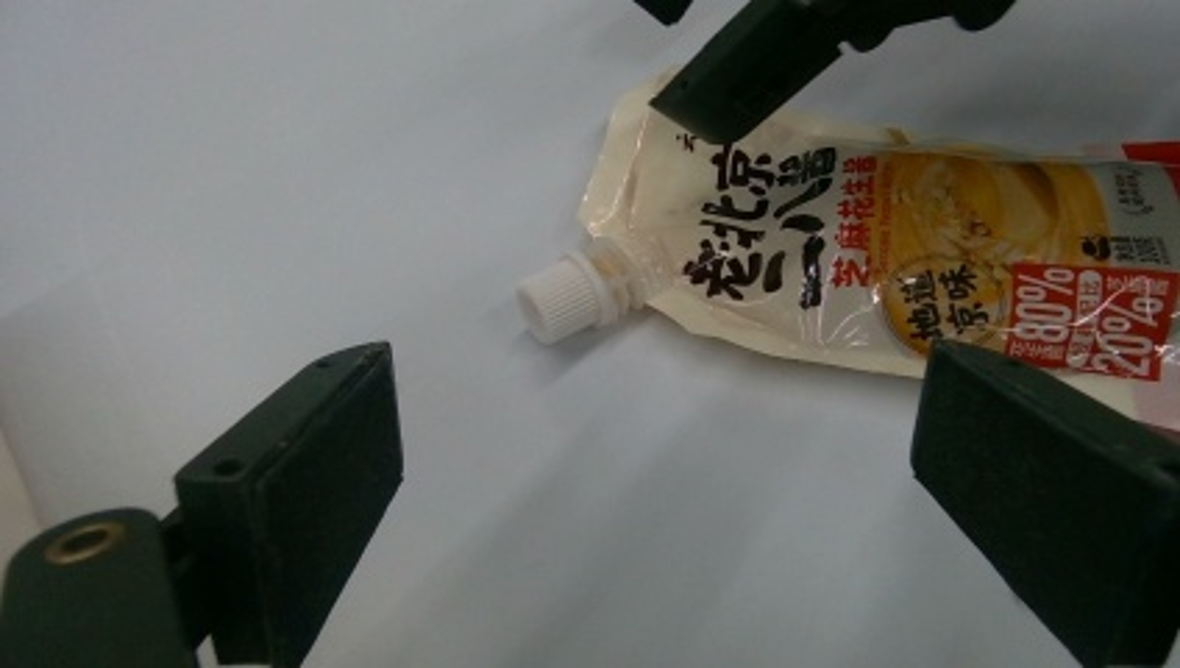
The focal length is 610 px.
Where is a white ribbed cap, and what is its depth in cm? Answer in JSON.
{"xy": [563, 296], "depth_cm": 14.6}
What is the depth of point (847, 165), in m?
0.162
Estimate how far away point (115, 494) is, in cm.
14.3
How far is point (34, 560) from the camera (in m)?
0.057
